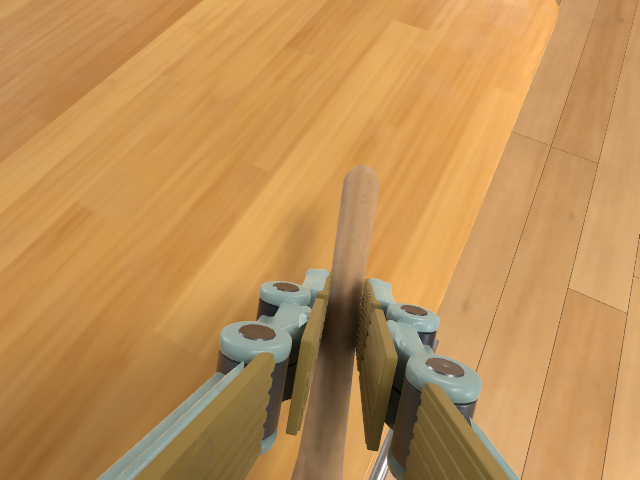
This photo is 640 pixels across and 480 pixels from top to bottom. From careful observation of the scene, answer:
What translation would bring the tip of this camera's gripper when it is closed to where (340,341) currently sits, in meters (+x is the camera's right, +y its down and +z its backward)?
(-0.001, 0.012, -0.007)

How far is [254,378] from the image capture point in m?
0.102

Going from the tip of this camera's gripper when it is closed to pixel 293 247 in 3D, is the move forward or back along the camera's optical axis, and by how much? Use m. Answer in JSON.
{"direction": "forward", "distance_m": 0.129}

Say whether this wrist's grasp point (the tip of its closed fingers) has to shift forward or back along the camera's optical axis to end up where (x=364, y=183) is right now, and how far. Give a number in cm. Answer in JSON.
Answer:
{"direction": "forward", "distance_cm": 5.5}

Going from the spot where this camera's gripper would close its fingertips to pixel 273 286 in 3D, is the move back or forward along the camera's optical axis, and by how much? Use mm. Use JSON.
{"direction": "back", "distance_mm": 26}

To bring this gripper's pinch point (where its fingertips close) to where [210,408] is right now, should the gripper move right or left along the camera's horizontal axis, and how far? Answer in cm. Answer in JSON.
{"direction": "left", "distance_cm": 3.3}

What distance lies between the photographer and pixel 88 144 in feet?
1.231

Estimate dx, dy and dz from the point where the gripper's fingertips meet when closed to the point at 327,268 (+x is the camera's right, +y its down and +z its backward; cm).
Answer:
(-0.5, -1.6, -12.0)

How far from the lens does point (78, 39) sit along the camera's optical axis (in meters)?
0.453

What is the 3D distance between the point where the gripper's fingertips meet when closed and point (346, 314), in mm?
15

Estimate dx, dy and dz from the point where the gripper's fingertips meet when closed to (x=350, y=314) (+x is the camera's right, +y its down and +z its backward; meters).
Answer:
(0.004, 0.000, -0.015)

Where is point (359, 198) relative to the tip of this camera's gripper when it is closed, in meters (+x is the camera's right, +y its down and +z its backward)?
(0.012, -0.061, -0.049)

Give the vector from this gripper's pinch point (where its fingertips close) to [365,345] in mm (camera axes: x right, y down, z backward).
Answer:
(8, 7, 19)

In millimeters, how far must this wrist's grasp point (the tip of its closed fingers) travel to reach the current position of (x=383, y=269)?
127

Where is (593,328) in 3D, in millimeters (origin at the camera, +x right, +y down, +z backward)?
(813, 263, -1258)

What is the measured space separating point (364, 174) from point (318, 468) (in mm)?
158

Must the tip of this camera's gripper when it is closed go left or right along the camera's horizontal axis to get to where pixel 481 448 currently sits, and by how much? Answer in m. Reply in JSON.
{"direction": "right", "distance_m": 0.023}

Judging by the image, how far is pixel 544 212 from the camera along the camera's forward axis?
1.476m

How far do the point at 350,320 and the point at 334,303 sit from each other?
0.012 m
